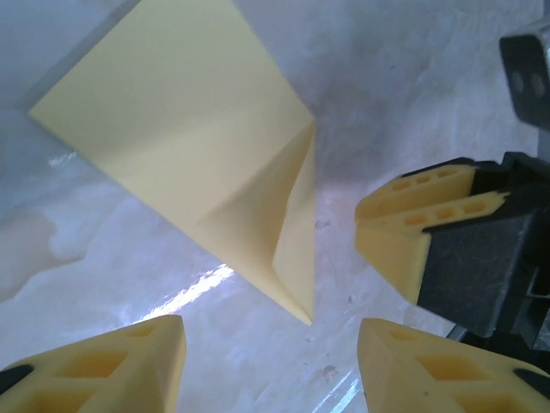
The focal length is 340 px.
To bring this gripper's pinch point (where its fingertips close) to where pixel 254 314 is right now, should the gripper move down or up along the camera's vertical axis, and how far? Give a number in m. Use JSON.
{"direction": "down", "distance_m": 0.027}

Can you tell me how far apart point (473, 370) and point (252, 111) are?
0.146 metres

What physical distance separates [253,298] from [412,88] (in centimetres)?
20.1

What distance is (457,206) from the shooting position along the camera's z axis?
133 mm

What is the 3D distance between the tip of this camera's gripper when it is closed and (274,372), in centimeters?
13.9

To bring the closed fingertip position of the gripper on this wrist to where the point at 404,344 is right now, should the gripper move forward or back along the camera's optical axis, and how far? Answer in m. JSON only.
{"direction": "back", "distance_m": 0.021}

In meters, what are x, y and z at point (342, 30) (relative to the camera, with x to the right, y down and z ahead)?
(0.045, -0.110, 0.207)

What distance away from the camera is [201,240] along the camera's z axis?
6.63 inches

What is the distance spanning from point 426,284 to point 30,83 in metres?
0.164

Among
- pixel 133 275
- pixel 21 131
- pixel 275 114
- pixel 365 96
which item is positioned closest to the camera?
pixel 21 131

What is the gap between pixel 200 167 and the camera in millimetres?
162

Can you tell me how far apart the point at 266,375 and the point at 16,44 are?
0.205 meters

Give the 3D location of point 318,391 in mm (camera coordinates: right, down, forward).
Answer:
(36, 133, 245)

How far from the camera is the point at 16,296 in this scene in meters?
0.124

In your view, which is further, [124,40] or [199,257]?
[199,257]

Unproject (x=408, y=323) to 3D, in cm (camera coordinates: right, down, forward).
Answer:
(13.0, 10.6, 31.5)

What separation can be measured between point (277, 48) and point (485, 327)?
0.534ft

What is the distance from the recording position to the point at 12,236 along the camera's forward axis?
12.0 centimetres

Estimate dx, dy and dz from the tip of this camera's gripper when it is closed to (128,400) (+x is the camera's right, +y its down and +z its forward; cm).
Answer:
(-2.6, 0.0, -3.4)

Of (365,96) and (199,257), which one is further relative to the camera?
(365,96)

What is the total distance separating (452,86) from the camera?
0.992 feet

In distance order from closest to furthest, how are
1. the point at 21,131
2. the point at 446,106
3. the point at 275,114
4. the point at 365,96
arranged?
the point at 21,131, the point at 275,114, the point at 365,96, the point at 446,106

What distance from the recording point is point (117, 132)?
137 millimetres

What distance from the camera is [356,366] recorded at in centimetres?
27.1

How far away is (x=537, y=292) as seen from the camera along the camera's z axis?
12.5cm

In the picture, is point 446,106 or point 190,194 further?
point 446,106

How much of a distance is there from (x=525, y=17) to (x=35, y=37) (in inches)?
19.07
